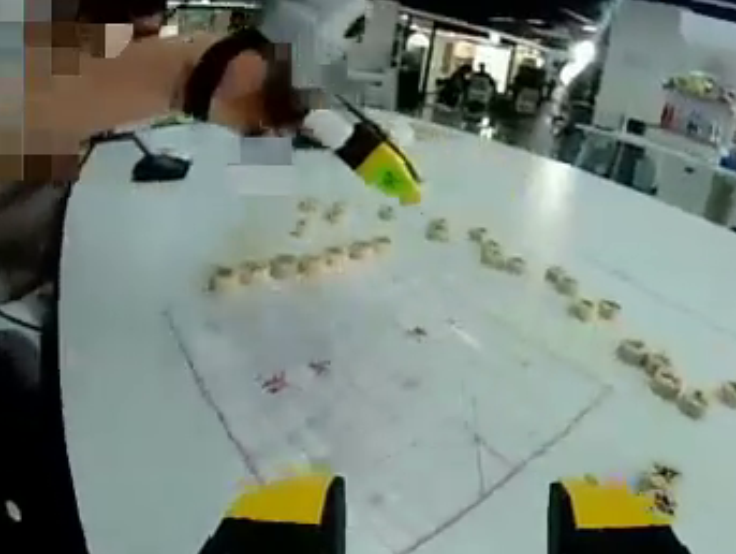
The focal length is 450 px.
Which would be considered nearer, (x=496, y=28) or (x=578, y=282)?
(x=578, y=282)

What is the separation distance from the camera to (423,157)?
96.2cm

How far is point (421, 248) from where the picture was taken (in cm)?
50.9

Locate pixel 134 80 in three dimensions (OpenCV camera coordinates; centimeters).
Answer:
(-17.9, -14.0, 28.1)

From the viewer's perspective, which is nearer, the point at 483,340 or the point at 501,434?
the point at 501,434

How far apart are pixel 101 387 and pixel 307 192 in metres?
0.456

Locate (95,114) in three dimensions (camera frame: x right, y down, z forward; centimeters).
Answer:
(-21.4, -11.8, 28.5)

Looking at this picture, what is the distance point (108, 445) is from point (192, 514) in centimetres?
7.2

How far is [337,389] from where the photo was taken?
289mm

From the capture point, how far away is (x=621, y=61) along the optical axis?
12.923 ft

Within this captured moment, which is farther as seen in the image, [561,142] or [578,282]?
[561,142]

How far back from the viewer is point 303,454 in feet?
0.778

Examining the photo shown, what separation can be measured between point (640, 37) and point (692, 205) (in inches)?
98.50

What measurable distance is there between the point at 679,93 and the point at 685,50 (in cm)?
50.4

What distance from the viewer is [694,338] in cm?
36.8

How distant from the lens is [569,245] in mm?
568

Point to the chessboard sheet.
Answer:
(391, 383)

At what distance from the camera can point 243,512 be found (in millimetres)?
88
